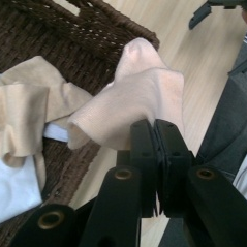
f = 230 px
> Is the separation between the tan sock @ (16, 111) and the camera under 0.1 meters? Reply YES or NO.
NO
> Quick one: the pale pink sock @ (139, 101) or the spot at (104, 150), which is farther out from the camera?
Farther: the spot at (104, 150)
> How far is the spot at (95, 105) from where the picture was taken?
It's roughly 0.133 meters from the lens.
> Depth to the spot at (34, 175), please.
0.277 meters or so.
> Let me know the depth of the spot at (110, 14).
Approximately 0.229 meters.
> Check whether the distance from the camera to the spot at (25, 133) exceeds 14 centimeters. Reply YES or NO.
YES
